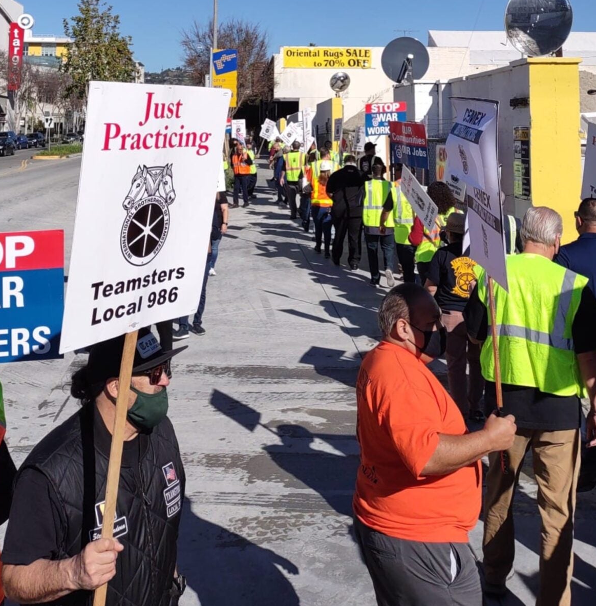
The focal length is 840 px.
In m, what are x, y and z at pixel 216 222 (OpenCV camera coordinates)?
(-1.04, -1.02, 10.69)

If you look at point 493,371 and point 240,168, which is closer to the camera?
point 493,371

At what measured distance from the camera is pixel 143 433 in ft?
9.25

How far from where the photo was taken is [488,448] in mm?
3056

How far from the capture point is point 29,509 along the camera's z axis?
2.47 metres

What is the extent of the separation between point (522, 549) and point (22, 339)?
3325mm

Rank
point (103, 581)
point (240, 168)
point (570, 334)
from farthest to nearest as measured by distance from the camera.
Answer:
point (240, 168) → point (570, 334) → point (103, 581)

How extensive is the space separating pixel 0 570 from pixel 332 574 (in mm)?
2074

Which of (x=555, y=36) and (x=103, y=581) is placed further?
(x=555, y=36)

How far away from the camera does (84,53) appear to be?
1880 inches

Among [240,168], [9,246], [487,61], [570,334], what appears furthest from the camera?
[487,61]

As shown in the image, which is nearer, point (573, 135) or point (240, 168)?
point (573, 135)

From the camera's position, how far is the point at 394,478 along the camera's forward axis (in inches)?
121

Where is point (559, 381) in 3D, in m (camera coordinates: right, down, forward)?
(1.26, 0.38, 4.05)

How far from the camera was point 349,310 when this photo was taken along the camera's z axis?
1132 cm

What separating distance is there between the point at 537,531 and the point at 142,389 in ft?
10.9

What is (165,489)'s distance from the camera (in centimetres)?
285

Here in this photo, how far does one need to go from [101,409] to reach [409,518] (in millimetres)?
1178

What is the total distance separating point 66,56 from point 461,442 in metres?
50.7

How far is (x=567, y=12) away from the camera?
9.95 m

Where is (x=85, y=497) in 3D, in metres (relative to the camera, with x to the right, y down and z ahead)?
(-0.65, 0.60, 2.59)

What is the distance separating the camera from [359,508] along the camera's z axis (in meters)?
3.25

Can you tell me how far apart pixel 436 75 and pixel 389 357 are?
141 ft
